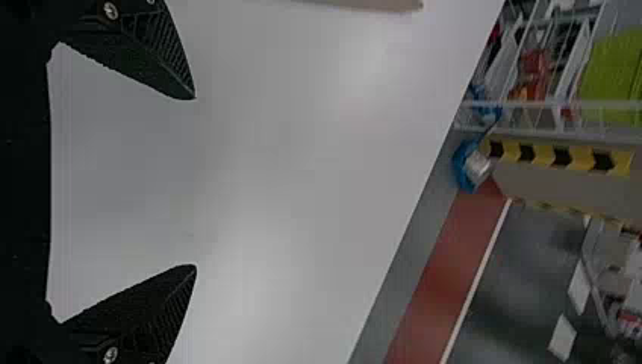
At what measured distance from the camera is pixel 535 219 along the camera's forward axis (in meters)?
3.487

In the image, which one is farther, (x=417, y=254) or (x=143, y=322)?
(x=417, y=254)

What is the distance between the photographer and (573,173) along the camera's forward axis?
2.047 metres

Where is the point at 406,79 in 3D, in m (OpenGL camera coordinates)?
(0.096, 0.120, -0.390)

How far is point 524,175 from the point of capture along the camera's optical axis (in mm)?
2338

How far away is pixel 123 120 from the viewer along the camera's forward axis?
213 millimetres

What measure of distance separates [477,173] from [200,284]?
82.62 inches

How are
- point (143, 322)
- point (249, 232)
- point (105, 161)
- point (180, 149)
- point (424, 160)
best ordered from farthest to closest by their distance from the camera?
point (424, 160), point (249, 232), point (180, 149), point (105, 161), point (143, 322)

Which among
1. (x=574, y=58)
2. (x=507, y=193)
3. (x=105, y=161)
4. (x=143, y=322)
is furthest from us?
(x=507, y=193)

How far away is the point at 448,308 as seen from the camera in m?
2.463

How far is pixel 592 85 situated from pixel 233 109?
5.441ft

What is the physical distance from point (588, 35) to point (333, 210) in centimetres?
231.5

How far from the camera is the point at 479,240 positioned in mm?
2609

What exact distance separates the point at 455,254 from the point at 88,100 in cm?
248.9

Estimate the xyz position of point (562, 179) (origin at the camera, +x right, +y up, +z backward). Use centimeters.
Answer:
(156.3, 0.6, -215.3)

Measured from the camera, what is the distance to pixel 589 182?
80.07 inches

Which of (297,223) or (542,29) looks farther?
(542,29)

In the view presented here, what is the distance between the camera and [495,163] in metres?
2.380

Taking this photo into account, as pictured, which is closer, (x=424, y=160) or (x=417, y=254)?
(x=424, y=160)

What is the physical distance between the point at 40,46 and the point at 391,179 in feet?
1.155

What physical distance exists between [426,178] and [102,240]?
1.228ft

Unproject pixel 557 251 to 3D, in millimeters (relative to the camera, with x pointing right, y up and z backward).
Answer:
(3094, -938, -4345)

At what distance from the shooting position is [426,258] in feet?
6.897
